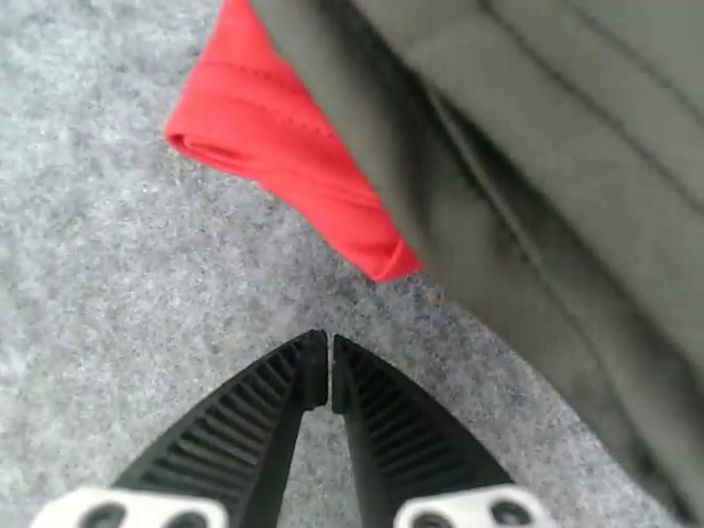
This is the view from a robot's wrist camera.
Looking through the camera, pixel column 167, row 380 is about 5.4 inches away.
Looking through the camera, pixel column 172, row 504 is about 2.8 inches away.
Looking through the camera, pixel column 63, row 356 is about 5.4 inches away.
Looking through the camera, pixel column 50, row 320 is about 5.4 inches away.
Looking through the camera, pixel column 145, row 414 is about 5.3 inches away.
